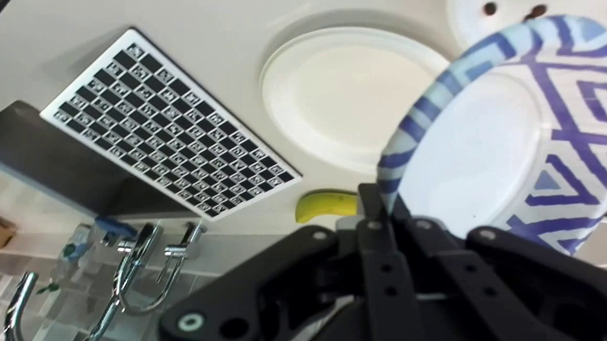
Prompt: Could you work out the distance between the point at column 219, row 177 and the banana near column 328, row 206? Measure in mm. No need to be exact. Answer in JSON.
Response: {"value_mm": 177}

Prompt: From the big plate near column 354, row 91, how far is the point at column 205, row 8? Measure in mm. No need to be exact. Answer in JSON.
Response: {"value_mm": 164}

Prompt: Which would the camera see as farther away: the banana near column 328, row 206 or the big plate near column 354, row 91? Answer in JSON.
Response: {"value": "banana"}

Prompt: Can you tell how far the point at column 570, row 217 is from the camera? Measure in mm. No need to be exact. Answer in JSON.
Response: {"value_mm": 182}

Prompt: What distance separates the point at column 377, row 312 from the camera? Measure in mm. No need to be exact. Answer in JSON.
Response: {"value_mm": 79}

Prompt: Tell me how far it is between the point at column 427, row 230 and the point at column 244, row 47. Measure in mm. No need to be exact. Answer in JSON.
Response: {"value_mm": 317}

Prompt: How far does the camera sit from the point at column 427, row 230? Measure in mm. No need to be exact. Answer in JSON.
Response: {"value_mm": 124}

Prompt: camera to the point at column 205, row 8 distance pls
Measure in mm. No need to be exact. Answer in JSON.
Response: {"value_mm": 361}

